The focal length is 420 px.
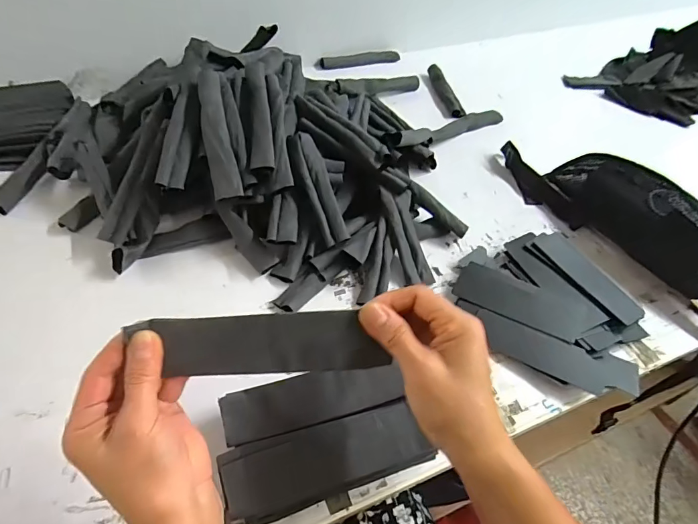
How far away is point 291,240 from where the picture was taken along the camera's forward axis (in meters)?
0.541

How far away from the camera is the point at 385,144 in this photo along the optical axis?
59.0 centimetres

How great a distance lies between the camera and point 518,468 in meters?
0.278

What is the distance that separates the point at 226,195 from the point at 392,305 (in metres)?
0.304

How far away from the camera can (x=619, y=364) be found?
493 mm

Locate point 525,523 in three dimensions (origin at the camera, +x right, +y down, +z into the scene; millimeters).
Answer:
(115, 171, 276)

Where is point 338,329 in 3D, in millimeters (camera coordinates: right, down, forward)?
(-8, 49, 306)

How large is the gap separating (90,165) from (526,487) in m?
0.646

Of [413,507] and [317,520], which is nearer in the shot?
[317,520]

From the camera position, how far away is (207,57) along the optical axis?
2.238 ft

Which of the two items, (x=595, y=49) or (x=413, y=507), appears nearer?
(x=413, y=507)

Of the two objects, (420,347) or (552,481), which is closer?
(420,347)

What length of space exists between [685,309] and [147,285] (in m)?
0.700

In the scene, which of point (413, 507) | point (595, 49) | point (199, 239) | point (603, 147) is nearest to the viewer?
point (413, 507)

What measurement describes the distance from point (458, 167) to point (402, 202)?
0.690ft

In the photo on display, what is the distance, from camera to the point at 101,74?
846 millimetres

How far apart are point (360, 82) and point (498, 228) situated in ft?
1.467

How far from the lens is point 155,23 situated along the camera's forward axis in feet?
2.965

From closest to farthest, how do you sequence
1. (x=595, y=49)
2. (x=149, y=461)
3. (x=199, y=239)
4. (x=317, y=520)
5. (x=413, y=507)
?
(x=149, y=461)
(x=317, y=520)
(x=413, y=507)
(x=199, y=239)
(x=595, y=49)

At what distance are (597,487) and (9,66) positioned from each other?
1.628m

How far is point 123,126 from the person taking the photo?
2.300ft

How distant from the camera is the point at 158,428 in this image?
0.266m

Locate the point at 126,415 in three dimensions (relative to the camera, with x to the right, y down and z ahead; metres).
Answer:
(-0.139, 0.096, 0.265)
